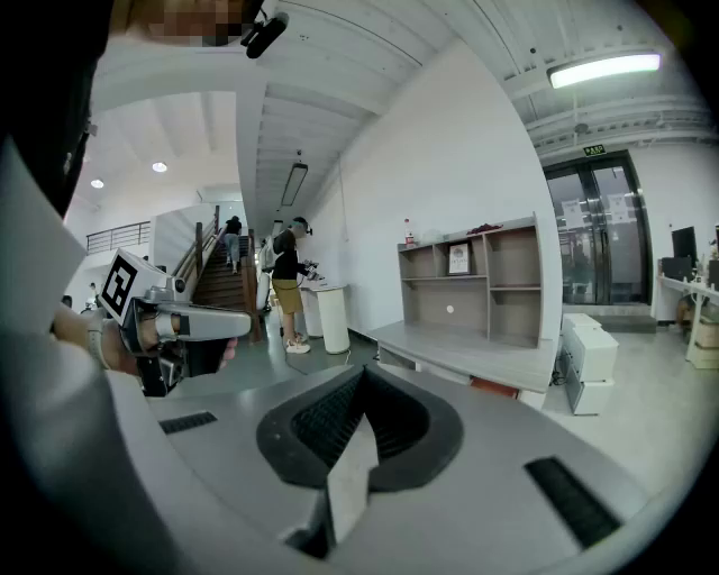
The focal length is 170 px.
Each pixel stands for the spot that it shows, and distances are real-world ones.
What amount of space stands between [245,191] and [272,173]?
586 mm

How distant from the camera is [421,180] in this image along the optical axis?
43.69 inches

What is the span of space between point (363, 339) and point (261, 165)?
299.2cm

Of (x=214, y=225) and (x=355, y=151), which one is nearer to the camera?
(x=355, y=151)

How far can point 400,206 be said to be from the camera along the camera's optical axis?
4.366 ft

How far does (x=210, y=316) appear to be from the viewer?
12.4cm

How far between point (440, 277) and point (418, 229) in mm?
445

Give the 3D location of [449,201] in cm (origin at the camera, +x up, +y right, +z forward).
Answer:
(52.6, 55.0, 96.6)

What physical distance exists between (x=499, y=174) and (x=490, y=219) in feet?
0.851

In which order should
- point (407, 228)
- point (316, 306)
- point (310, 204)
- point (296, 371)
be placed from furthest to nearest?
point (310, 204) > point (316, 306) > point (296, 371) > point (407, 228)

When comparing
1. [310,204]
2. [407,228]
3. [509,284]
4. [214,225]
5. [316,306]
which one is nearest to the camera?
[509,284]

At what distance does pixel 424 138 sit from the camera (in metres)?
1.004

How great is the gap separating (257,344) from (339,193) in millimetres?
2525

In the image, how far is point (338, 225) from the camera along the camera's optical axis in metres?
2.323

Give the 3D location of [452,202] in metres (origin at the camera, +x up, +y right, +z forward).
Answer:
(0.513, 0.558, 0.954)

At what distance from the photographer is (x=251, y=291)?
93.64 inches

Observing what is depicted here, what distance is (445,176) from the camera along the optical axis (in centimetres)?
95.1

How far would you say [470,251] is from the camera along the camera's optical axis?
902 millimetres

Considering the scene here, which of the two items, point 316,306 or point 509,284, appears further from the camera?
point 316,306

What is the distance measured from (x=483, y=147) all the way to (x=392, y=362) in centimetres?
152.5

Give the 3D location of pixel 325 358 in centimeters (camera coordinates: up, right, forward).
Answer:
(-82.2, -42.7, 170.5)

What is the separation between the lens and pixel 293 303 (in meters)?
1.941

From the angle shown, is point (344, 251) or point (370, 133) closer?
point (370, 133)
